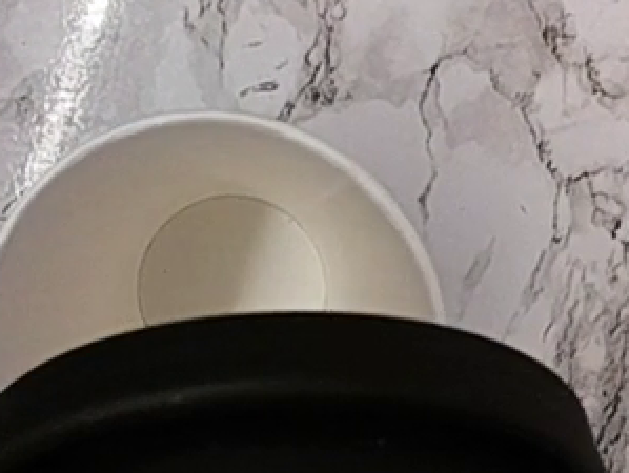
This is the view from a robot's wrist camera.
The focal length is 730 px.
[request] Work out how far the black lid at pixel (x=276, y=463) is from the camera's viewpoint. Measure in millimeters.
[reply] 65
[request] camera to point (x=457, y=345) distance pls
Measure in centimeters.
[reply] 7.4
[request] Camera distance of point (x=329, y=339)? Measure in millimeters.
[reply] 69
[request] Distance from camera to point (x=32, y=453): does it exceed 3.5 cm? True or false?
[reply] true
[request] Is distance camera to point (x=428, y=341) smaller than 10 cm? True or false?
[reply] true
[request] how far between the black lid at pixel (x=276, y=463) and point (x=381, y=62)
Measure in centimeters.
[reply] 19.1
